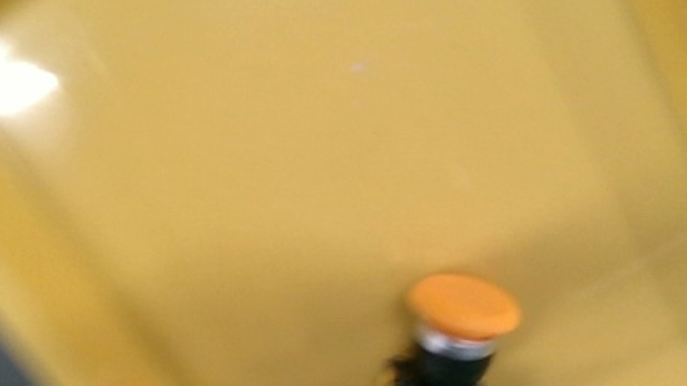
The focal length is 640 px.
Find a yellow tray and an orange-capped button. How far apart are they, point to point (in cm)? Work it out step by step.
Yellow tray: at (182, 120), depth ≈ 22.5 cm
Orange-capped button: at (462, 305), depth ≈ 22.6 cm
Offset in the image plane ≈ 11.9 cm
Depth offset = 22.6 − 22.5 = 0.1 cm
Straight-line distance = √(offset in the image plane² + depth offset²) = √(11.9² + 0.1²) = 11.9 cm
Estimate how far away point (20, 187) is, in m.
0.233
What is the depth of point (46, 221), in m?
0.237
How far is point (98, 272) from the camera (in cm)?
24.5
